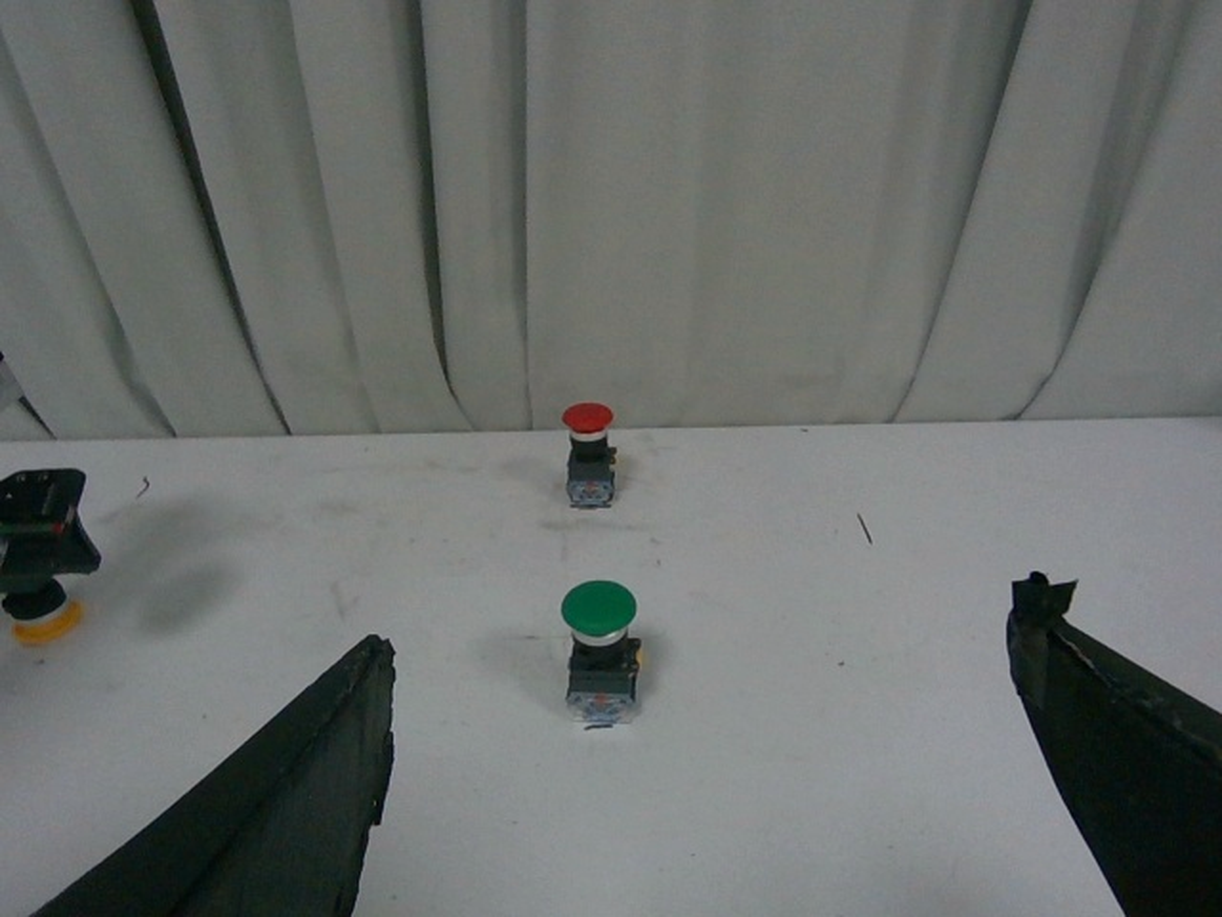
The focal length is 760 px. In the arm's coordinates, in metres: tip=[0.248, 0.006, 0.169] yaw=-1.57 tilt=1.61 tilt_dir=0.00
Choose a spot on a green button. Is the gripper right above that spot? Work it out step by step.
Green button: pixel (600, 606)
Spot straight below the gripper: below the image
Offset right in the image ~ -0.018 m
Offset up in the image ~ 0.233 m
Image right, in the arm's axes = (cos(yaw), sin(yaw)) = (cos(-1.57), sin(-1.57)) = (0.001, -1.000)
Image up, in the arm's axes = (-sin(yaw), cos(yaw)) = (1.000, 0.001)
Move = offset right * image right + offset up * image up = -0.018 * (0.001, -1.000) + 0.233 * (1.000, 0.001) = (0.233, 0.018) m
Target = tip + move = (0.248, 0.006) + (0.233, 0.018) = (0.481, 0.024) m
Length of the move = sqrt(0.233**2 + 0.018**2) = 0.234 m
Lined up (within 0.02 m)? 0.234 >= 0.02, so no
